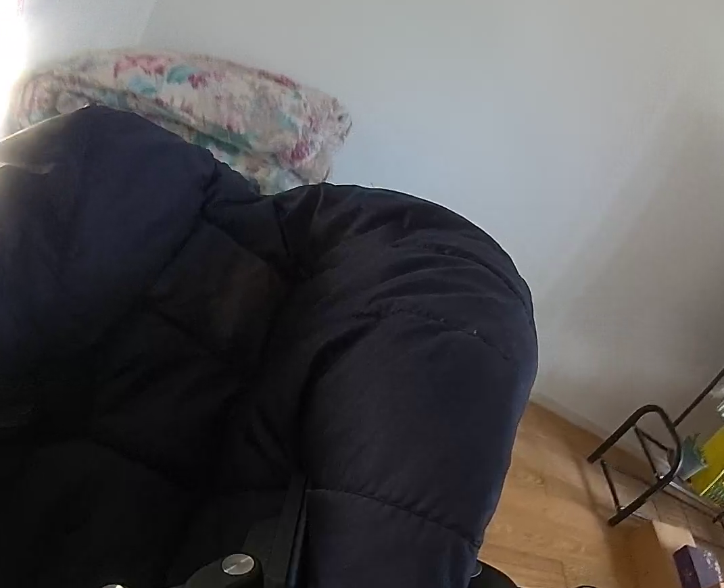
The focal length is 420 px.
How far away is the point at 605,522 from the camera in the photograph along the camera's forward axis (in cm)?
111.7

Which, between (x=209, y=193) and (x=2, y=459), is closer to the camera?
(x=2, y=459)

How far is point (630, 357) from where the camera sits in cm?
144.7

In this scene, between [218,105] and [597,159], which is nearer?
[218,105]

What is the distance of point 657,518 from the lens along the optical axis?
3.926 feet

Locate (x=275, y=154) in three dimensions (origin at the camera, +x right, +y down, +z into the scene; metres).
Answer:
(-0.148, -0.252, 0.707)

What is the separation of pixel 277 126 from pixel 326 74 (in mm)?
577

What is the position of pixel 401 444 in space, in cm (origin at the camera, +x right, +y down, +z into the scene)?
(0.9, 3.2, 8.5)

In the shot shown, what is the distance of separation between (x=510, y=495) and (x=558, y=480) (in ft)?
0.980

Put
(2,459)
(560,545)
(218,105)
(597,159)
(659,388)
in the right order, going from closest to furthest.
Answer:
(2,459) → (218,105) → (560,545) → (597,159) → (659,388)

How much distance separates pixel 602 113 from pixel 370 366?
1.414m

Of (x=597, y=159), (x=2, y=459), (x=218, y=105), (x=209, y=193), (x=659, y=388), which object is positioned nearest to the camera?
(x=2, y=459)

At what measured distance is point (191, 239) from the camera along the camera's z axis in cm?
18.4

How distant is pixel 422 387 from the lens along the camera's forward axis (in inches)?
3.71

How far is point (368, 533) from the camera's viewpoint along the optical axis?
0.233 feet

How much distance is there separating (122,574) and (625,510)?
5.068 ft

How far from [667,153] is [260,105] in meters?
1.311

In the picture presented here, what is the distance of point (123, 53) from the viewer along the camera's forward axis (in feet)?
2.257

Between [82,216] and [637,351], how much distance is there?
179.7cm

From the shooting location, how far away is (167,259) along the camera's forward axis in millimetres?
175

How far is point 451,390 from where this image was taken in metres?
0.094

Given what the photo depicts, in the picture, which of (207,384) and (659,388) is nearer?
(207,384)

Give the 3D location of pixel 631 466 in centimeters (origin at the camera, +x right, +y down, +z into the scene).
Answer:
(123.2, 70.3, 148.6)
